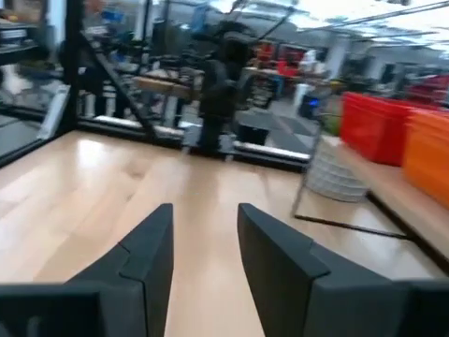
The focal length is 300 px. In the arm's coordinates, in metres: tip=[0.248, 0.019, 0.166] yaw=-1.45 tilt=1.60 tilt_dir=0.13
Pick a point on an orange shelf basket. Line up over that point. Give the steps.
Orange shelf basket: pixel (442, 149)
Going straight down, the gripper lands: below the picture
Offset right in the picture ≈ 0.241 m
Offset up in the picture ≈ 0.186 m
Picture right, in the arm's axes = (cos(yaw), sin(yaw)) = (cos(-1.45), sin(-1.45)) = (0.121, -0.993)
Picture up, in the arm's axes = (-sin(yaw), cos(yaw)) = (0.993, 0.121)
Move = offset right × picture right + offset up × picture up = 0.241 × (0.121, -0.993) + 0.186 × (0.993, 0.121) = (0.214, -0.217) m
Goal = tip + move = (0.248, 0.019) + (0.214, -0.217) = (0.462, -0.198) m
Length of the move = √(0.214² + (-0.217)²) = 0.305 m
Lined up before the move (within 0.02 m)? 0.305 ≥ 0.02, so no
